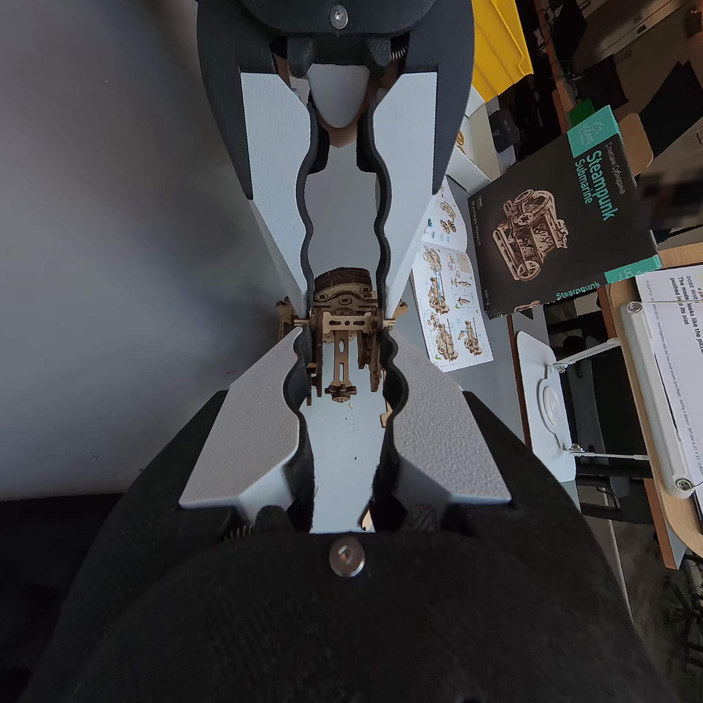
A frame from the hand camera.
i need the depth for the dark kit box at column 551, row 228 354 millimeters.
Can you estimate how far the model at column 344, row 323 is from the instruction sheet at column 449, row 304? 235 millimeters.
Distance of the white stand at column 547, row 399 from the lens? 458 millimeters.
Could you work out the distance between the white stand at column 547, row 399 and the dark kit box at column 551, row 228? 254 millimeters.
